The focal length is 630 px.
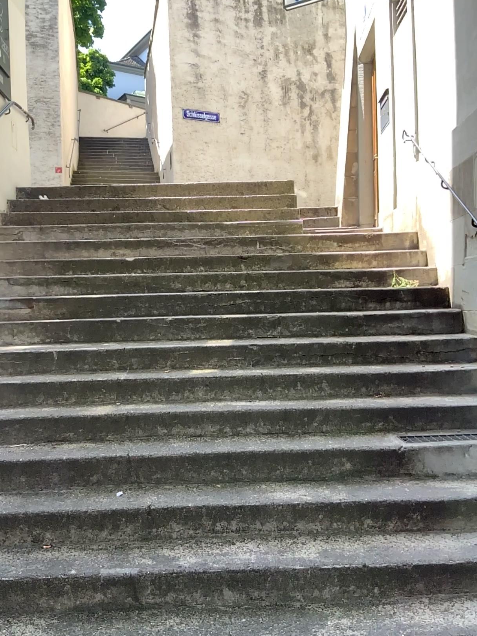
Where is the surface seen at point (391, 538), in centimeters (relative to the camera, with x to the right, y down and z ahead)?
(67, 97, 277)

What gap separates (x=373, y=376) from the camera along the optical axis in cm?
385

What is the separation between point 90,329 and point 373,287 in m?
2.09

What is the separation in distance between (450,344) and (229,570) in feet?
7.44

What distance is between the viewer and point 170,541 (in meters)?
2.78

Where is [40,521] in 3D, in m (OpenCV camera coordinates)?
(-0.91, 0.94, 2.88)

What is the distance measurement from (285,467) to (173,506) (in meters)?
0.60

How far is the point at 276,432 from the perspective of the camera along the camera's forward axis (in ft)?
11.2

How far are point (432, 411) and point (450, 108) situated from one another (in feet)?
7.24

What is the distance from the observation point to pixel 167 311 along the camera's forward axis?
4.51 metres

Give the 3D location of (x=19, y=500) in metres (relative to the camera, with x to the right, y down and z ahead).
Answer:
(-1.04, 0.87, 2.98)

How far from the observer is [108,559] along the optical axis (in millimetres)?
2652

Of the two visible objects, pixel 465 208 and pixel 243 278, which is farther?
pixel 243 278

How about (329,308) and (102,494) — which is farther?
(329,308)

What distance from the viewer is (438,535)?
2788 mm

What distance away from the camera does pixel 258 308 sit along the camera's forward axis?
4.54 m

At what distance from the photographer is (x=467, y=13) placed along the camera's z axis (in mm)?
4021

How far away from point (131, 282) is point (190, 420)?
5.78ft

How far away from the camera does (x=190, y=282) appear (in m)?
4.92

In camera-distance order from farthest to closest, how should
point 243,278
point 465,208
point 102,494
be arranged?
point 243,278
point 465,208
point 102,494

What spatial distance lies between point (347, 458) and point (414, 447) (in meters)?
0.38

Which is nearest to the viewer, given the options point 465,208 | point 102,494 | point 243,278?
point 102,494
